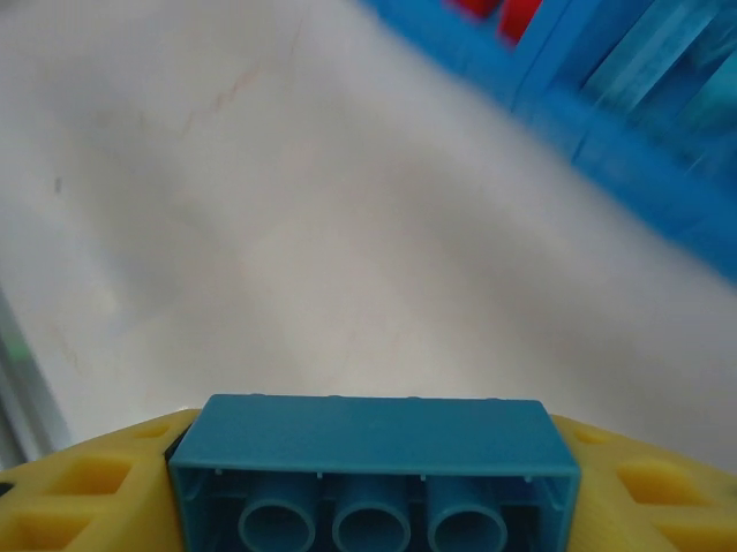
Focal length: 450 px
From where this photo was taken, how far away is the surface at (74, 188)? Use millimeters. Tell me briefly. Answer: Relative to the camera, the surface at (74, 188) sits at a depth of 314 mm.
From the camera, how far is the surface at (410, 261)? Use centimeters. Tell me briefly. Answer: The surface at (410, 261) sits 27.4 cm from the camera.
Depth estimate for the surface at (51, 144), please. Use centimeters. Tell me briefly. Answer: The distance between the lens and the surface at (51, 144) is 32.7 cm.
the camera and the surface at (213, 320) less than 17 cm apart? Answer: no
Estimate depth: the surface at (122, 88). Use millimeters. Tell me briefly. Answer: Seen from the camera, the surface at (122, 88) lies at a depth of 334 mm.
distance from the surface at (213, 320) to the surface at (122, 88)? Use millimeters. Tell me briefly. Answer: The 3D distance between the surface at (213, 320) and the surface at (122, 88) comes to 199 mm.
